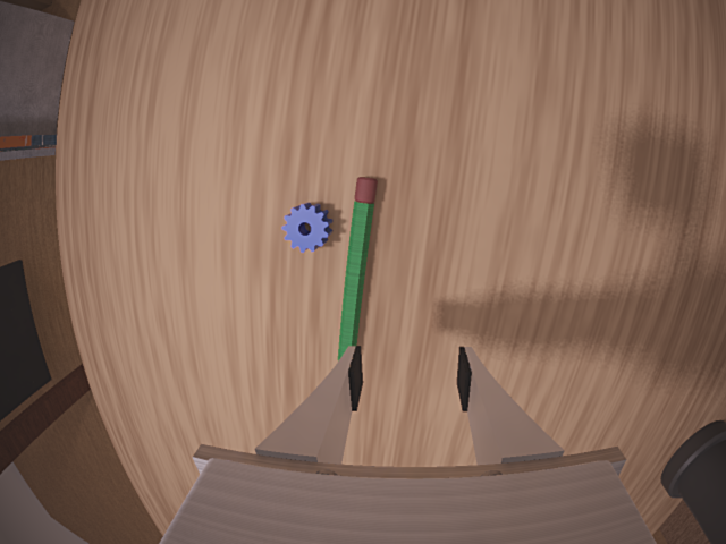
<question>The spot at (76, 188) vs the spot at (133, 66): is the first one nearer the camera?</question>
<answer>no</answer>
<question>Tell me the distance from the viewpoint to the spot at (253, 5). Measure in cm. Tell me briefly.</question>
<answer>About 14.5 centimetres from the camera.</answer>
<question>Is the separation between the spot at (298, 111) and the camera under 8 centimetres?</question>
<answer>no</answer>
<question>Report the depth value at the gear seen at (301, 230). Measure in cm. Tell me briefly.</question>
<answer>16.9 centimetres or so.</answer>
<question>Is the separation between the pencil seen at (356, 262) and the camera under 34 centimetres?</question>
<answer>yes</answer>
<question>So is the spot at (435, 192) further from the camera than 13 centimetres, would you say?</question>
<answer>yes</answer>
<question>Let me know the depth of the spot at (465, 316). Measure in cm. Tell me briefly.</question>
<answer>The spot at (465, 316) sits about 18.0 centimetres away.</answer>
<question>Work out how far the spot at (618, 299) is from the camera's viewpoint. Measure in cm. Tell me briefly.</question>
<answer>It's about 16.5 centimetres away.</answer>
